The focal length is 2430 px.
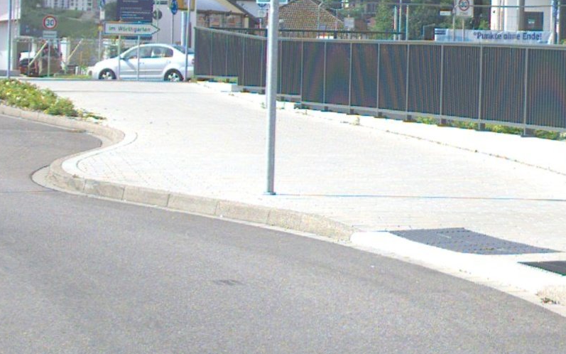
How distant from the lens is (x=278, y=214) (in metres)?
19.8

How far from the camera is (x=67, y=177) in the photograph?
24320 mm

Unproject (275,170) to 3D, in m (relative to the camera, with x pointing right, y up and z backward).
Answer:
(-0.08, 0.06, -24.16)

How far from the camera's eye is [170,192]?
21.7 meters

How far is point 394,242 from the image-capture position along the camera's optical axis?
57.3 feet

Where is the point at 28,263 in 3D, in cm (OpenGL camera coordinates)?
(-165, -55, -1591)

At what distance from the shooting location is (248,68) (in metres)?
52.8

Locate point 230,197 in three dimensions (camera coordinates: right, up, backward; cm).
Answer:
(-44, -18, -2059)

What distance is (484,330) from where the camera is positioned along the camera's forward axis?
12.5 m

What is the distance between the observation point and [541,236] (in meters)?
17.5

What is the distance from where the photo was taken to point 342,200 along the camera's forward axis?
1994 centimetres

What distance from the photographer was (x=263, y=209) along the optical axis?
2000 centimetres
